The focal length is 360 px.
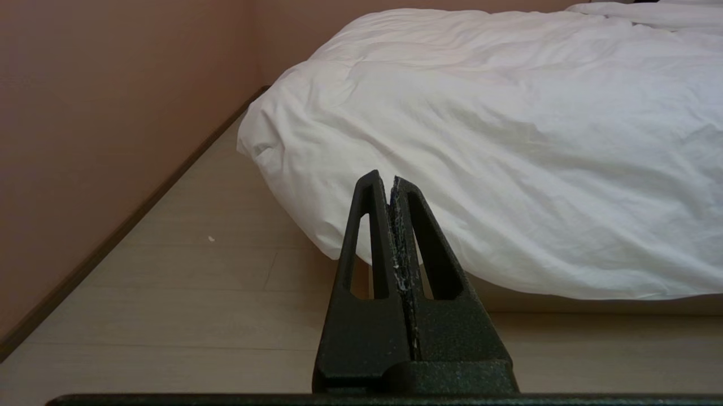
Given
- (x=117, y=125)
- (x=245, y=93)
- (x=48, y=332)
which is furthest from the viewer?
(x=245, y=93)

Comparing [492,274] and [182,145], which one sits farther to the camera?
[182,145]

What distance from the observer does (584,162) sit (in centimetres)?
62.6

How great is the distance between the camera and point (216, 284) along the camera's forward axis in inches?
41.00

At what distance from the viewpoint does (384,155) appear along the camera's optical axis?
61.0 cm

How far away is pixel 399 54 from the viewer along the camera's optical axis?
0.885 m

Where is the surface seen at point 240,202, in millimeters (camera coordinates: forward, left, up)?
(1431, 480, 0)

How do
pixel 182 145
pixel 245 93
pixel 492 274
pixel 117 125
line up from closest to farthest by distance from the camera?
pixel 492 274 → pixel 117 125 → pixel 182 145 → pixel 245 93

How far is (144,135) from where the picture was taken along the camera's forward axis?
53.26 inches

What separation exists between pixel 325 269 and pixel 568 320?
2.182 feet

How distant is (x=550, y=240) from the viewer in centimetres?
62.7

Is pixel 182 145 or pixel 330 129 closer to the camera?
pixel 330 129

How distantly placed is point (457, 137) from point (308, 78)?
0.324 metres

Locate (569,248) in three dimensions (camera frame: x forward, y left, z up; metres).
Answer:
(0.627, -0.354, -0.080)

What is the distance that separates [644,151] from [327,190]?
53.7 centimetres

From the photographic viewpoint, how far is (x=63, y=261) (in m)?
1.001

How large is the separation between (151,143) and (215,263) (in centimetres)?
60.8

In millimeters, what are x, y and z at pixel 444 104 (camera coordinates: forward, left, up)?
(639, -141, 171)

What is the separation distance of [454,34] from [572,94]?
660 millimetres

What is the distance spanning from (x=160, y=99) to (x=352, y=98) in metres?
1.129

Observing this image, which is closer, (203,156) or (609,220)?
(609,220)

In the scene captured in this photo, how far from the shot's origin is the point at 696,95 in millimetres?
646

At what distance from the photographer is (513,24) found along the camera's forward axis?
137.5 cm
